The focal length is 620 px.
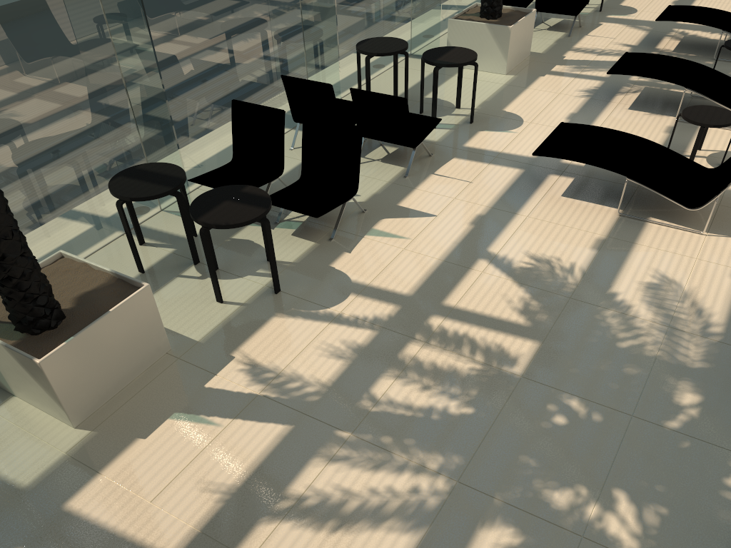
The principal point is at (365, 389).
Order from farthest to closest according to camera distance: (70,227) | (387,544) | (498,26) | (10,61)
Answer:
(498,26)
(70,227)
(10,61)
(387,544)

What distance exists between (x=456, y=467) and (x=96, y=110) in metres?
4.58

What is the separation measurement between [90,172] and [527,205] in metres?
4.34

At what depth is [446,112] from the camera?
8.39 metres

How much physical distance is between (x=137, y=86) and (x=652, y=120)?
6.24 m

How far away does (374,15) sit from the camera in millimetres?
8855

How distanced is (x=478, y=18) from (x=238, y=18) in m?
4.30

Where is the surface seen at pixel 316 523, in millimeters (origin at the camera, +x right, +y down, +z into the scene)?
(-304, 830, 3865)

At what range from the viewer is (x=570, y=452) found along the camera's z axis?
13.8 ft

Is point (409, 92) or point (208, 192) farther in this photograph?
point (409, 92)

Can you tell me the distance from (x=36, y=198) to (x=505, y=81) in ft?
22.2

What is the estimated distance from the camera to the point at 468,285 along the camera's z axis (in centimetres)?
558

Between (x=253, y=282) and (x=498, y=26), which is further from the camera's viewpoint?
(x=498, y=26)

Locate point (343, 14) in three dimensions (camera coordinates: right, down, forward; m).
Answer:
(-0.30, -4.97, 8.24)

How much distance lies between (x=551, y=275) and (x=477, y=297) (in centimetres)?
76

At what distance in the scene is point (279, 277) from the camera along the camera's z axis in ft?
18.9

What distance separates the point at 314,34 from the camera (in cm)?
763

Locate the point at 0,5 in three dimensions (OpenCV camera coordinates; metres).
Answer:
(-2.75, -2.89, 4.68)

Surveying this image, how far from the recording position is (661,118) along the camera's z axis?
8.02 meters

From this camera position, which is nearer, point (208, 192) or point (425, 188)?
point (208, 192)

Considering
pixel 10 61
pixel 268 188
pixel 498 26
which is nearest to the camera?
pixel 10 61

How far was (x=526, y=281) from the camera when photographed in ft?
18.4

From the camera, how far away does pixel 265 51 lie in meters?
7.23
